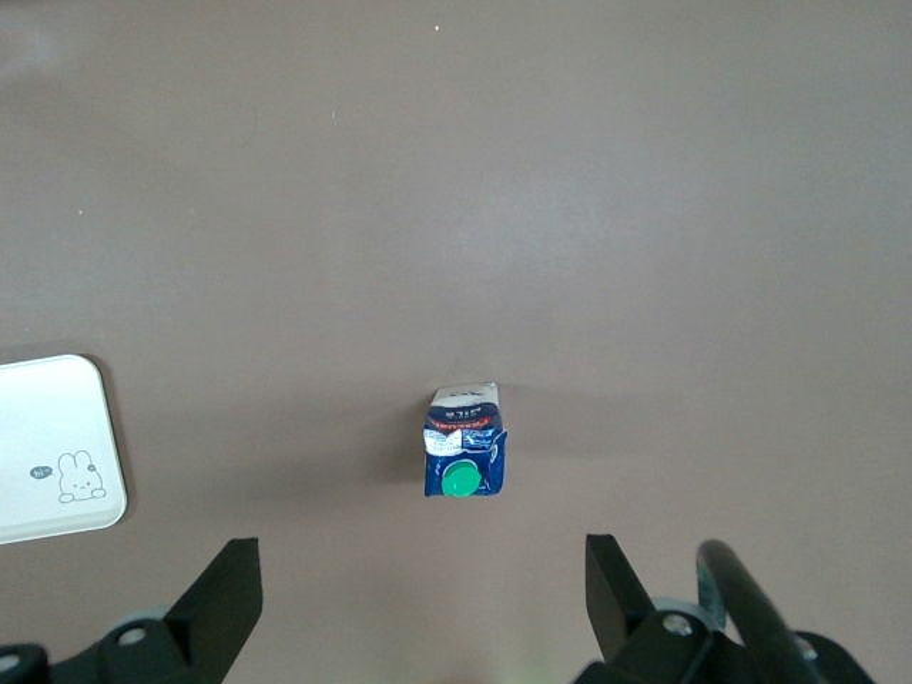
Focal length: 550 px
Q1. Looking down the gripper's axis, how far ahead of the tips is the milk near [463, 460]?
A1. around 13.0 inches

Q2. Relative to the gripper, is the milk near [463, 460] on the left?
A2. no

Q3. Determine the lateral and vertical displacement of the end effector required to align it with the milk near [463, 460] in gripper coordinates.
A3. right: 0.7 inches, down: 3.3 inches

